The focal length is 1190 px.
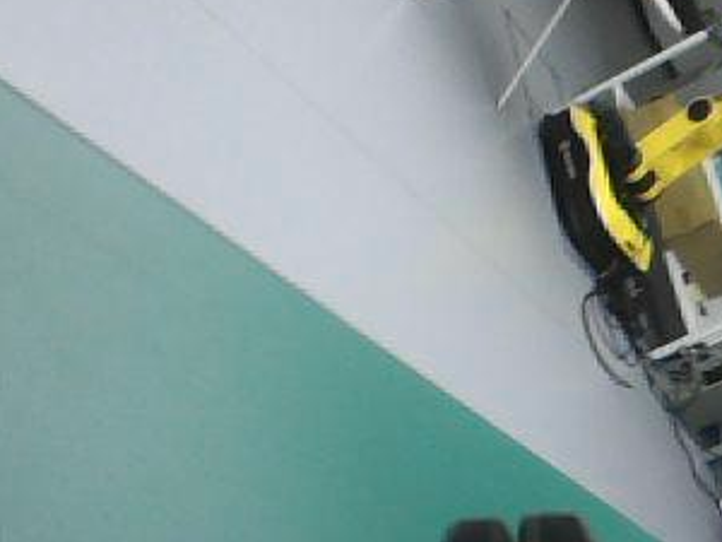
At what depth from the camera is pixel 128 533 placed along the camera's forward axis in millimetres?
457

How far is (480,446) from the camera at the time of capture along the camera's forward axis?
30.32 inches

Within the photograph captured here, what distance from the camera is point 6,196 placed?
0.473 meters

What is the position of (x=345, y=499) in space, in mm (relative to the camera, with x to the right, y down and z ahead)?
(-8, 115, 600)

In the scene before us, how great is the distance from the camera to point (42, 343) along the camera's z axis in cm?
45.7

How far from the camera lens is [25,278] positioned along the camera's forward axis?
46.4cm

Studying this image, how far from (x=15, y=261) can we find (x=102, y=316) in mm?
45

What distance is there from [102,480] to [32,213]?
0.108 metres

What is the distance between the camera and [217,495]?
512mm

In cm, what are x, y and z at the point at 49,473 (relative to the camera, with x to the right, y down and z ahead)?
(-10.8, 7.1, 43.5)

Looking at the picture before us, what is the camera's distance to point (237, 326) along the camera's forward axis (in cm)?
57.7

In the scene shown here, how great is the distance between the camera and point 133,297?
1.696 ft

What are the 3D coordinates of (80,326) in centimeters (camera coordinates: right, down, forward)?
(-10.8, 2.2, 48.0)

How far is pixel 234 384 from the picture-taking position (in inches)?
21.88
